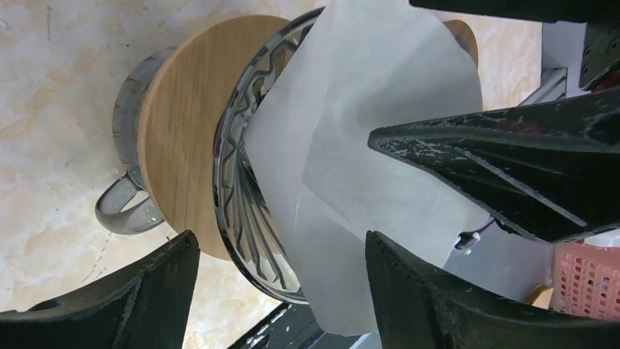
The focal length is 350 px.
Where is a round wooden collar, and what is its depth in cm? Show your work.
Pixel: (191, 89)
Opposite edges: (174, 228), (225, 21)
Size in pixels = √((225 - 174)² + (228 - 21)²) = 213 px
True size ≈ 9.2 cm
Distance from the camera = focal length · true size / size in pixels = 350 · 9.2 / 213 = 15.1 cm
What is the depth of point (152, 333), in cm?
9.7
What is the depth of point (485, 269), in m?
0.59
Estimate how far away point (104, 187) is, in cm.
23.4
